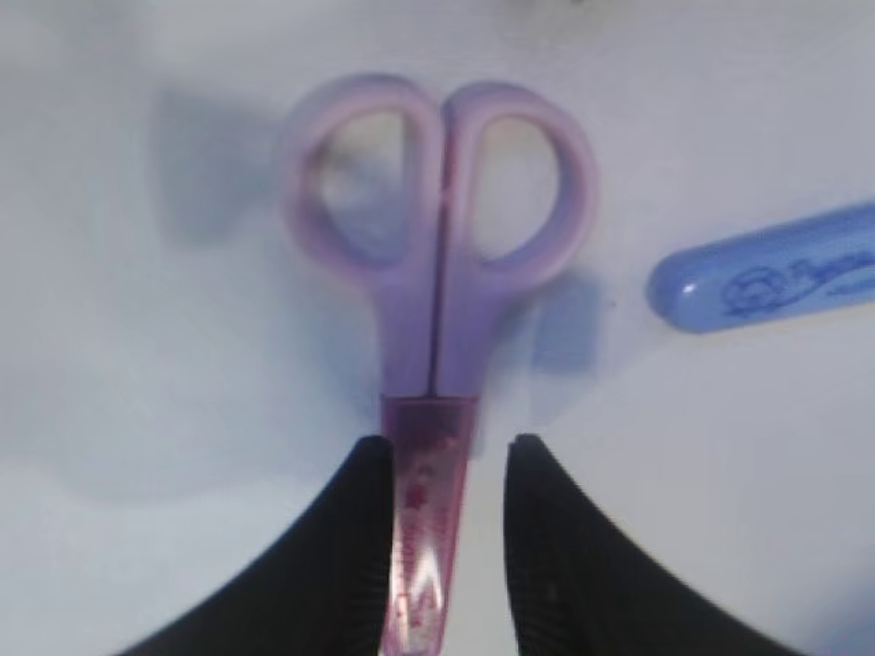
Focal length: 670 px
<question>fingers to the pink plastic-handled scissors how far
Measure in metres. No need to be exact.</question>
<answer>The gap is 0.04 metres.</answer>
